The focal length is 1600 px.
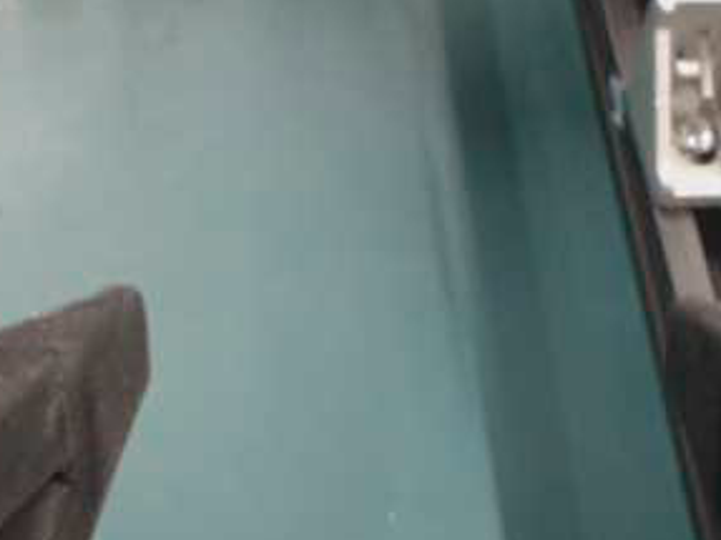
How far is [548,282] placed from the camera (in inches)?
12.23

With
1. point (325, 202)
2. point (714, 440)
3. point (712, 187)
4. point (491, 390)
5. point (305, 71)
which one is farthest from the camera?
point (305, 71)

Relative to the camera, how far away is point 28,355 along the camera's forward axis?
0.462 ft

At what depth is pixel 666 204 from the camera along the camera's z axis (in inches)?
10.71

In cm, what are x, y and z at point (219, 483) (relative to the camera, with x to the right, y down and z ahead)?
(-2.4, 3.7, 27.6)

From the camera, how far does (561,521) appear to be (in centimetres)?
27.5

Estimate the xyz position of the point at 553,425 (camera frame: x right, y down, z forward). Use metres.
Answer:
(0.035, 0.028, 0.288)

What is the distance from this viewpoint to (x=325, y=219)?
12.51 inches

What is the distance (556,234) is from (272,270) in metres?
0.057

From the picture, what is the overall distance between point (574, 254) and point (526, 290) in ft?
0.046

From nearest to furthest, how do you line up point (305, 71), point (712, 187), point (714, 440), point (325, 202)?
point (714, 440)
point (712, 187)
point (325, 202)
point (305, 71)

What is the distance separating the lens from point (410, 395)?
0.953 feet

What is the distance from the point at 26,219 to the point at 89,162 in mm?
20

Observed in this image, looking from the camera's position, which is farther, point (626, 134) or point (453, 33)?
point (453, 33)

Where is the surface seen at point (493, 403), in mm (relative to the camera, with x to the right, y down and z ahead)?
(24, 24, 291)

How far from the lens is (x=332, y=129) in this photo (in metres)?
0.335

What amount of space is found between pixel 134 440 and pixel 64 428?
14.6 centimetres

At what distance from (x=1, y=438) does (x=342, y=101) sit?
0.223m

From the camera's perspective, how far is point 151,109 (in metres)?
0.335

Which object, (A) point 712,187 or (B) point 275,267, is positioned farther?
(B) point 275,267

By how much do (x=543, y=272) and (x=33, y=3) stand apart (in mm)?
131

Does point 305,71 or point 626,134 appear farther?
point 305,71

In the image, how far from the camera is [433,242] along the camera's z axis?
0.316 m
